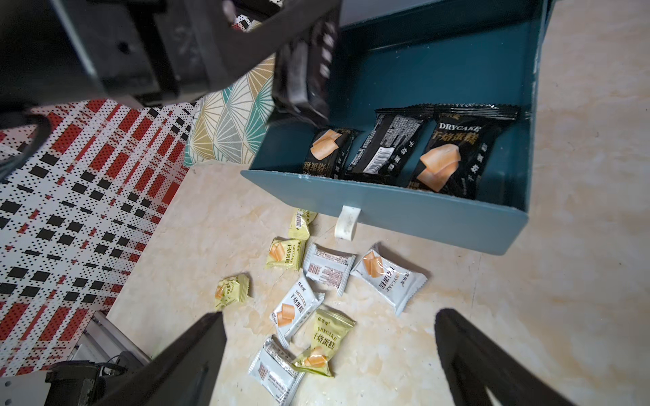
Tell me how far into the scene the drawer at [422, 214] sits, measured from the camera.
Approx. 0.129 m
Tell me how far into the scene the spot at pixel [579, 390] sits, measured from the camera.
Approx. 0.196 m
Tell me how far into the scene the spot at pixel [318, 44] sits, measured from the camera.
Approx. 0.126 m
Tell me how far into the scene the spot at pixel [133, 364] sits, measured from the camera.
Approx. 0.431 m
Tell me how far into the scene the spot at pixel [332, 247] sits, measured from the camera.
Approx. 0.366 m
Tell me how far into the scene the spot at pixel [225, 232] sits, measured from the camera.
Approx. 0.496 m
